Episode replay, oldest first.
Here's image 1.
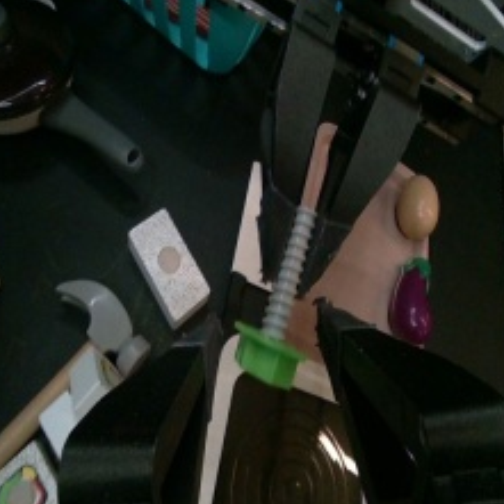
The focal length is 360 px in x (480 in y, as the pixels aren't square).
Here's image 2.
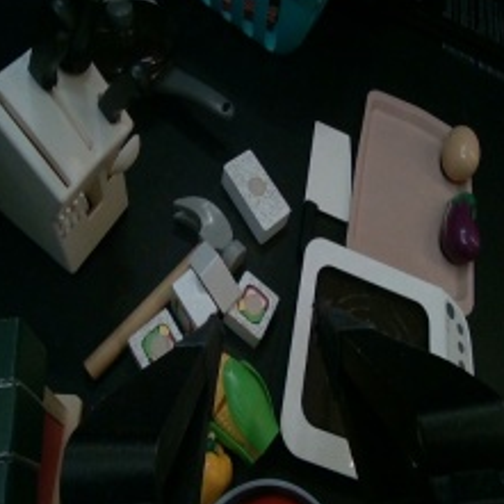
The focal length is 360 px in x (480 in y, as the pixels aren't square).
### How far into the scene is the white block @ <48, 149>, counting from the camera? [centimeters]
about 26.9 centimetres

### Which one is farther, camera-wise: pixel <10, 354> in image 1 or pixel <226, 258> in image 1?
pixel <226, 258> in image 1

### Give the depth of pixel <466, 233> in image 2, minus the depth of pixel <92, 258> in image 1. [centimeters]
10.5 centimetres

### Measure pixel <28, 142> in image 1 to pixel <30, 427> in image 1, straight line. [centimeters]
about 19.4 centimetres

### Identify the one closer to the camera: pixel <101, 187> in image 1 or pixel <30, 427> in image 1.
pixel <30, 427> in image 1

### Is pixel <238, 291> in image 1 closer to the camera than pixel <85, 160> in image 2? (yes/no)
no

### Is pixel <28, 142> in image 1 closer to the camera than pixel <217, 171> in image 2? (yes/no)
yes

